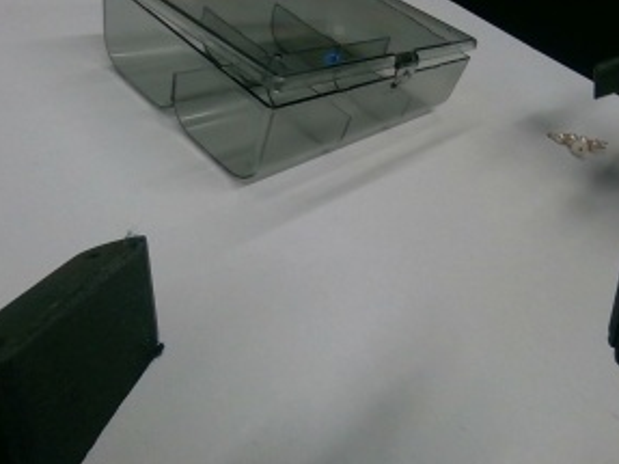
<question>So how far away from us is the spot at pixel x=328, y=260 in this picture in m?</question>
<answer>Approximately 0.199 metres.</answer>
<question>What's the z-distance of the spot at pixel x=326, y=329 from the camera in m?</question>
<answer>It's 0.174 metres away.</answer>
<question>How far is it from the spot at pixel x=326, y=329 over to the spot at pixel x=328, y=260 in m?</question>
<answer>Straight line: 0.035 metres.</answer>
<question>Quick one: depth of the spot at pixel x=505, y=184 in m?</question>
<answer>About 0.285 metres.</answer>
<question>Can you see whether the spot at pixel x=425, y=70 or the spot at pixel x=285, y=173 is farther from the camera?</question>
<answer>I think the spot at pixel x=425, y=70.</answer>
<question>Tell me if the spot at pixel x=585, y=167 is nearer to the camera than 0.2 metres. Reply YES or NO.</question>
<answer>NO</answer>
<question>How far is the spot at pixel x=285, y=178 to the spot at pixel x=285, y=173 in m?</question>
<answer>approx 0.003 metres</answer>
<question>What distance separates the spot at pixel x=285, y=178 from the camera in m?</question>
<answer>I'd say 0.230 metres.</answer>
